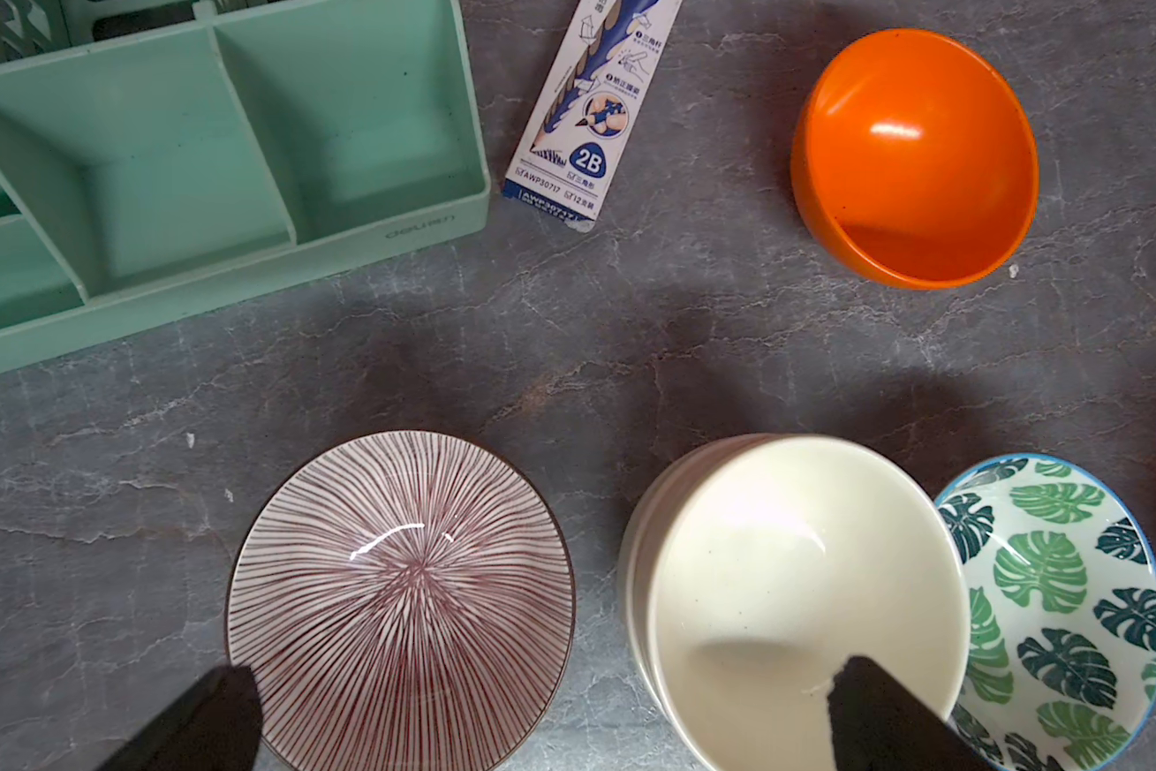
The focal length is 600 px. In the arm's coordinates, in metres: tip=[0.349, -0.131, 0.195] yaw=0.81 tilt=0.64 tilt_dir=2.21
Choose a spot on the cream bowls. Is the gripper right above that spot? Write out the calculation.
Cream bowls: pixel (790, 616)
Going straight down, the gripper lands at: (496, 547)
Error right in the picture ~ 0.122 m
Error up in the picture ~ -0.028 m
Picture right, in the arm's axes = (cos(yaw), sin(yaw)) = (cos(0.81), sin(0.81)) = (0.689, 0.724)
Picture up, in the arm's axes = (-sin(yaw), cos(yaw)) = (-0.724, 0.689)
Move = error right * picture right + error up * picture up = 0.122 * (0.689, 0.724) + (-0.028) * (-0.724, 0.689) = (0.104, 0.069) m
Target = tip + move = (0.349, -0.131) + (0.104, 0.069) = (0.453, -0.062) m
Length of the move = sqrt(0.104**2 + 0.069**2) = 0.125 m
Lined up (within 0.02 m)? 0.125 >= 0.02, so no
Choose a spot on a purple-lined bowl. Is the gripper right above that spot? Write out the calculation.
Purple-lined bowl: pixel (401, 616)
Going straight down, the gripper lands at: (496, 547)
Error right in the picture ~ -0.036 m
Error up in the picture ~ -0.026 m
Picture right, in the arm's axes = (cos(yaw), sin(yaw)) = (cos(0.81), sin(0.81)) = (0.689, 0.724)
Picture up, in the arm's axes = (-sin(yaw), cos(yaw)) = (-0.724, 0.689)
Move = error right * picture right + error up * picture up = -0.036 * (0.689, 0.724) + (-0.026) * (-0.724, 0.689) = (-0.006, -0.044) m
Target = tip + move = (0.349, -0.131) + (-0.006, -0.044) = (0.343, -0.175) m
Length of the move = sqrt((-0.006)**2 + (-0.044)**2) = 0.044 m
Lined up (within 0.02 m)? 0.044 >= 0.02, so no
